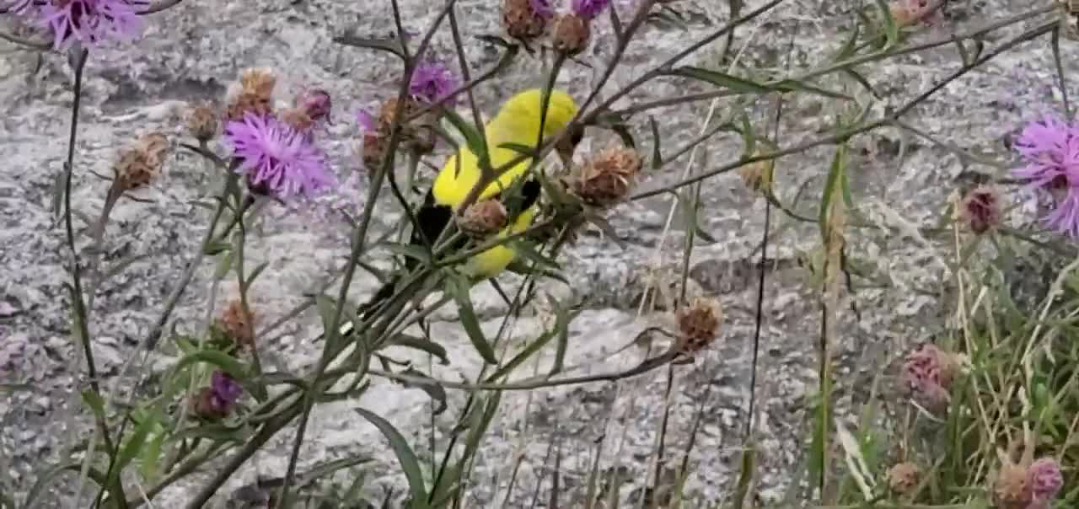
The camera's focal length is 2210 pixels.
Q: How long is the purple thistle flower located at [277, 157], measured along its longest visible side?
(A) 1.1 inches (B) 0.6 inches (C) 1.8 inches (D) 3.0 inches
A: C
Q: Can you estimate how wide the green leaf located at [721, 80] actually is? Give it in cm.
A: 0.5 centimetres
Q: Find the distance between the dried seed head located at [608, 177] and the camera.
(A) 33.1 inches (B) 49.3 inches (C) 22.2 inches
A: A
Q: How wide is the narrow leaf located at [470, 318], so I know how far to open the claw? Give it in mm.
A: 6 millimetres
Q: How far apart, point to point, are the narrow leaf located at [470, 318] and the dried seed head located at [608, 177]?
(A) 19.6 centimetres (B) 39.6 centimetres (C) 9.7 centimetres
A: C
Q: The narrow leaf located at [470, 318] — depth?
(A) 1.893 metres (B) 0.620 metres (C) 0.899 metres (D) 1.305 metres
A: C
